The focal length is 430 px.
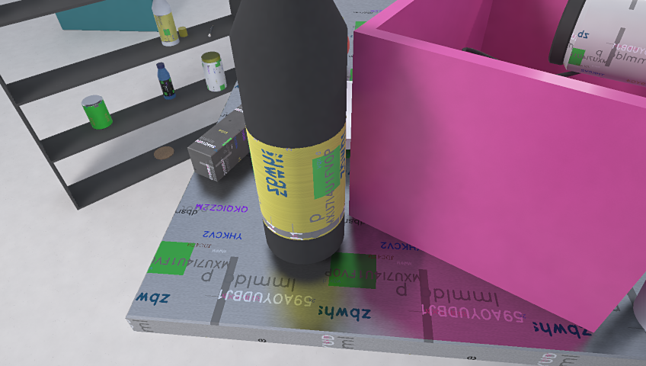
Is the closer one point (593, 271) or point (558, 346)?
point (593, 271)

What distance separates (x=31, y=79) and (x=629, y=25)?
5.396 ft

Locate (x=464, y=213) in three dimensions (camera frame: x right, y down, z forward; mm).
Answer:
(129, 27, 392)

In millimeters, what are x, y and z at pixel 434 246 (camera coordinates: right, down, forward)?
(115, 66, 442)

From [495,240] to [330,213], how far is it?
153 millimetres

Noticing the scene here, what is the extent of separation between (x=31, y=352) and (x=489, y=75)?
1458mm

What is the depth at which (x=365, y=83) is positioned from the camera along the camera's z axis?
0.370 meters

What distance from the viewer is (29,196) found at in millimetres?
1713

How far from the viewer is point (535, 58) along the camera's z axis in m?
0.631

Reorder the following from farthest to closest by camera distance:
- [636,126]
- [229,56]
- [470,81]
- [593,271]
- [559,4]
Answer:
1. [229,56]
2. [559,4]
3. [593,271]
4. [470,81]
5. [636,126]

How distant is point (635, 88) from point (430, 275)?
0.411 metres

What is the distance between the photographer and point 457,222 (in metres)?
0.403

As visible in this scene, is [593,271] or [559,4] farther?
[559,4]

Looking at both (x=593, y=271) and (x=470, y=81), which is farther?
(x=593, y=271)

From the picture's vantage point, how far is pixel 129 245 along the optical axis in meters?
1.518

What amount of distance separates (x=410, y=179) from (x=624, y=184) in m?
0.167

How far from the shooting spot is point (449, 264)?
444mm

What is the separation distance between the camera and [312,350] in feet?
4.023

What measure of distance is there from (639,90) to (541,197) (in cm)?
37.9

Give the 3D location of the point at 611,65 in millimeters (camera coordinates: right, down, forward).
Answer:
(275, -112, 409)

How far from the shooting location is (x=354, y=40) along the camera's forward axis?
350 mm

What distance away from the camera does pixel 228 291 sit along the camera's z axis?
0.426 meters

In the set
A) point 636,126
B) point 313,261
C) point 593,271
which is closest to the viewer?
point 636,126
